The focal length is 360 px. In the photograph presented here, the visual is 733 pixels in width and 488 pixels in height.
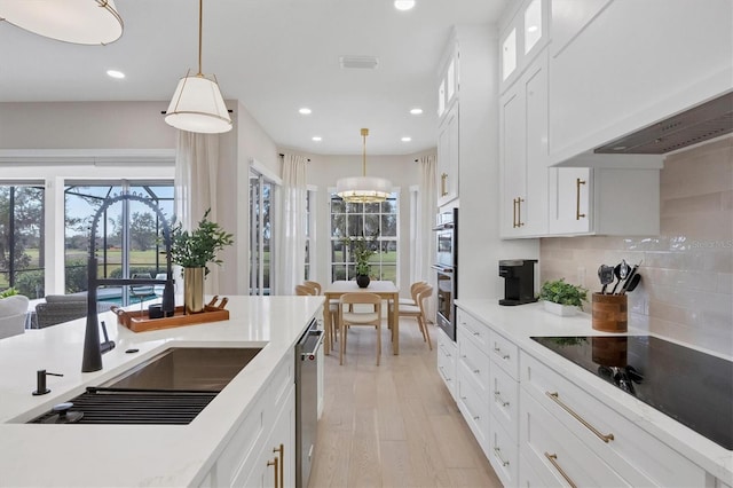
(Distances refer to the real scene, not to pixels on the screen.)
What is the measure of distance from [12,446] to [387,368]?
3463 mm

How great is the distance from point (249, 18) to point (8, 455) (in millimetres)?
2853

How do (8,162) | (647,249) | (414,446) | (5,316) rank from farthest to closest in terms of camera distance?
(8,162), (5,316), (414,446), (647,249)

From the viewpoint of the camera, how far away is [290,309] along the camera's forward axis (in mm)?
2229

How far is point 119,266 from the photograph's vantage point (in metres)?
5.68

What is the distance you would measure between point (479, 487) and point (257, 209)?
174 inches

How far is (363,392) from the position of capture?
3.28 metres

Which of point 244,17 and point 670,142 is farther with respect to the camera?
point 244,17

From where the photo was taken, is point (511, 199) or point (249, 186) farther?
point (249, 186)

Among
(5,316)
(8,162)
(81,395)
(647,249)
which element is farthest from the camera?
(8,162)

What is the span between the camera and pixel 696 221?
4.81ft

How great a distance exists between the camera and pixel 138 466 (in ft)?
2.10

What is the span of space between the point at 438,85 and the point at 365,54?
0.86 metres

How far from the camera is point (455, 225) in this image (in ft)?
9.10

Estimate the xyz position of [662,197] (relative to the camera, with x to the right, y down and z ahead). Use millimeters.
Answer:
(1351, -212, 1652)

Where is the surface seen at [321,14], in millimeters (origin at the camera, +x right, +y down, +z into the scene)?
(-323, -1641, 2588)

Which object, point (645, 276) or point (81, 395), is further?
point (645, 276)

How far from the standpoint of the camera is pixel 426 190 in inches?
241

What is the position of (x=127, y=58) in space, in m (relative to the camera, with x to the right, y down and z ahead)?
(-2.14, -1.65, 3.24)

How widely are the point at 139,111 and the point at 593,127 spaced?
183 inches

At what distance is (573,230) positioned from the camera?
1.82 m

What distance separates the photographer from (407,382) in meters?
3.53

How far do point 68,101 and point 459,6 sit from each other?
4.41 metres
